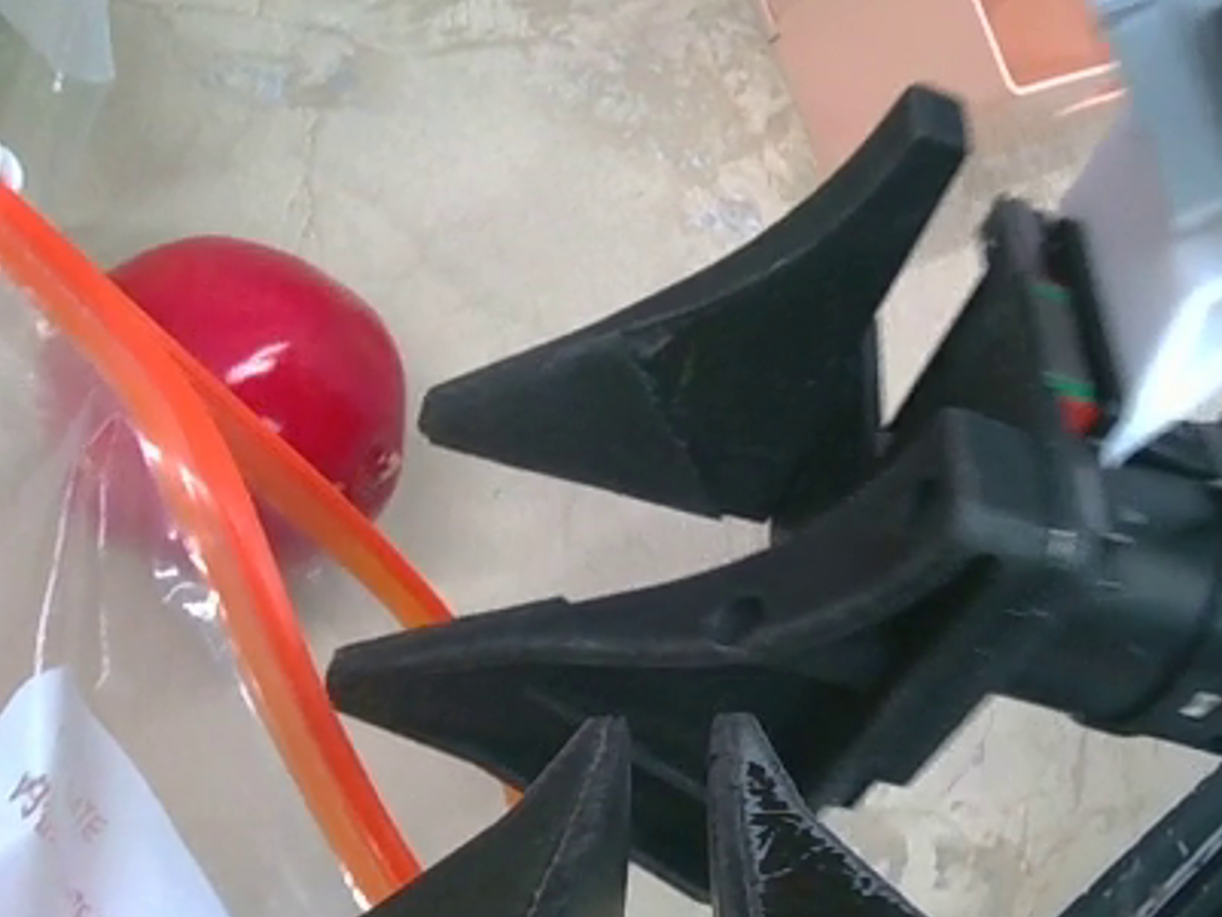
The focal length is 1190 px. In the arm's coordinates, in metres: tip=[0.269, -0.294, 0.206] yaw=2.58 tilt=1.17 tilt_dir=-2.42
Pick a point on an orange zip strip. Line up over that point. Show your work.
Orange zip strip: pixel (376, 866)
Spot straight below the gripper: (467, 768)
Gap right in the image ≈ -0.010 m
Gap up in the image ≈ -0.017 m
Image right, in the arm's axes = (cos(yaw), sin(yaw)) = (cos(2.58), sin(2.58)) = (-0.846, 0.533)
Image up, in the arm's axes = (-sin(yaw), cos(yaw)) = (-0.533, -0.846)
Move = gap right · image right + gap up · image up = -0.010 · (-0.846, 0.533) + (-0.017) · (-0.533, -0.846) = (0.018, 0.009) m
New position = tip + move = (0.269, -0.294) + (0.018, 0.009) = (0.287, -0.285) m
Length of the move = √(0.018² + 0.009²) = 0.02012 m
Lined up already (within 0.02 m)? 0.02012 ≥ 0.02, so no
